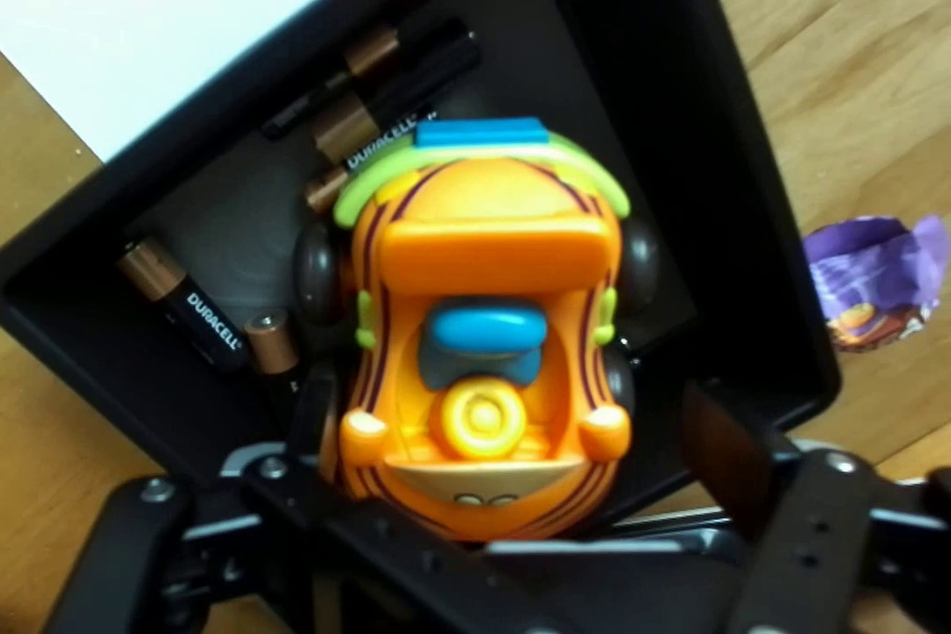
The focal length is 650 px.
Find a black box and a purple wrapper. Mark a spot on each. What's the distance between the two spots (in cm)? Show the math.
Black box: at (670, 106), depth ~ 16.7 cm
Purple wrapper: at (876, 273), depth ~ 21.3 cm
Difference across the image ~ 9.6 cm
Depth difference = 21.3 - 16.7 = 4.6 cm
Straight-line distance = sqrt(difference across the image**2 + depth difference**2) = sqrt(9.6**2 + 4.6**2) = 10.6 cm
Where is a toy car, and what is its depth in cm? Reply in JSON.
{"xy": [497, 256], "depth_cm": 13.2}
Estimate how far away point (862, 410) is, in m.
0.271
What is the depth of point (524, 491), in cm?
14.8
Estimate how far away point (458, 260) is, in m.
0.133
